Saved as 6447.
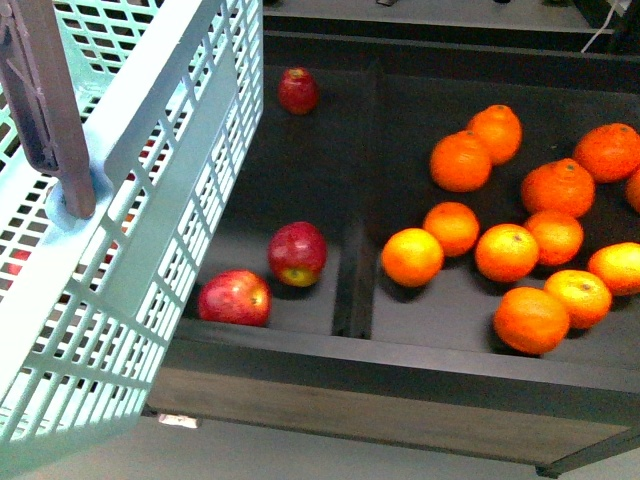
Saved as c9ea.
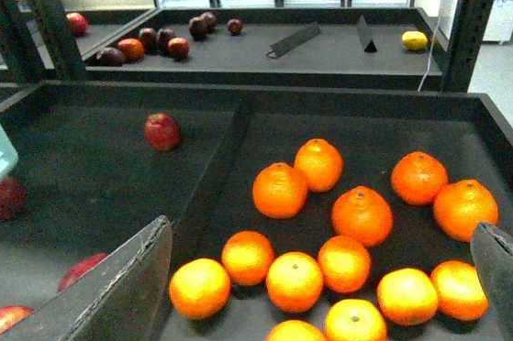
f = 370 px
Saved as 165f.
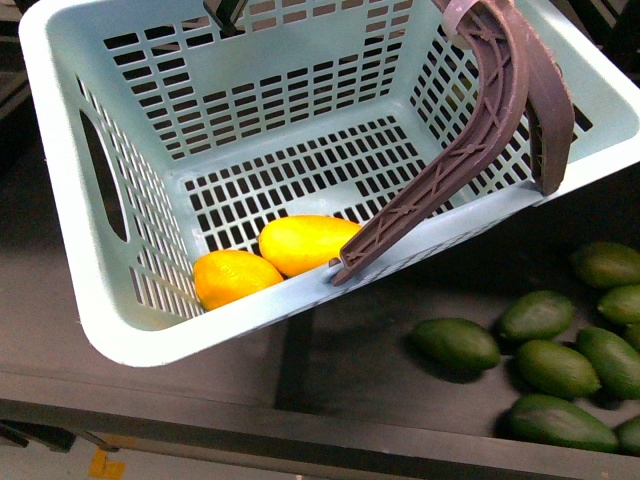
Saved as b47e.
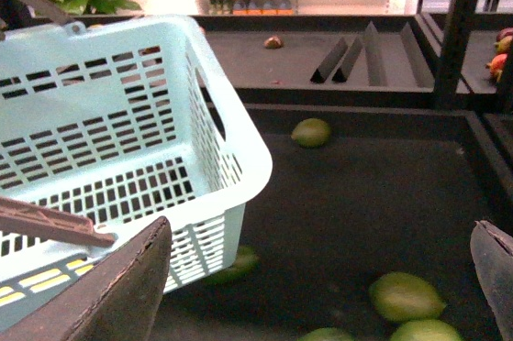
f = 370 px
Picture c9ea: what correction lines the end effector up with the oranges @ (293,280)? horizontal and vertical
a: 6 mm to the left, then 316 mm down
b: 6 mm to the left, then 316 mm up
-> a
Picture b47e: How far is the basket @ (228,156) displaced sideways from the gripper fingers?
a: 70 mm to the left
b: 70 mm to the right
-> a
